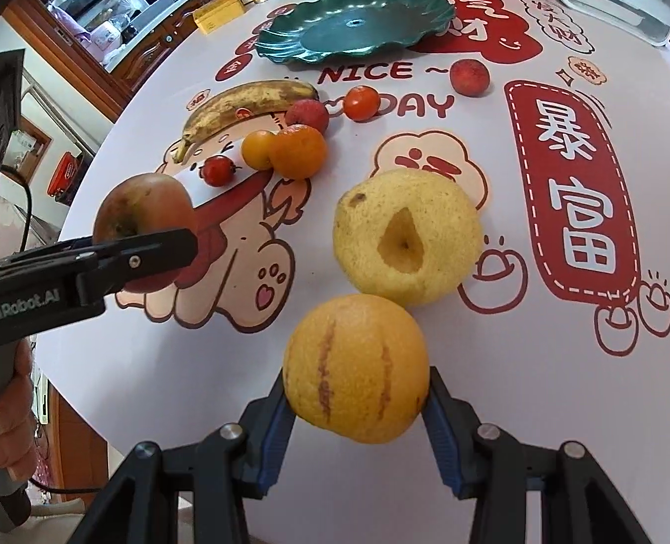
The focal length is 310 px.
Is the spot at pixel (502, 259) farther from the camera than the large yellow pear at (407, 236)?
Yes
depth from camera for the spot at pixel (448, 477)
(in millimetres) No need to be exact.
66 millimetres
what is distance of the yellow-orange striped fruit at (354, 364) to the camera
(in millimetres) No need to be exact.
86 millimetres
For this image, determine the depth of the spot at pixel (137, 353). (in millimetres) No need to be exact.
215 millimetres
Checking: how far is the spot at pixel (173, 376) from my camera right now in millimetres? No need to be exact.
197 millimetres
Is the spot at pixel (234, 444) nearer to the camera than the spot at pixel (206, 72), or the other way round?
The spot at pixel (234, 444)
How far is the spot at pixel (311, 164) from where the picture was taken in millimetres? No need to be exact.
196 millimetres
Using depth, how far is the yellow-orange striped fruit at (354, 364) from the large yellow pear at (407, 236) in millimetres? No need to be exact.
64 millimetres
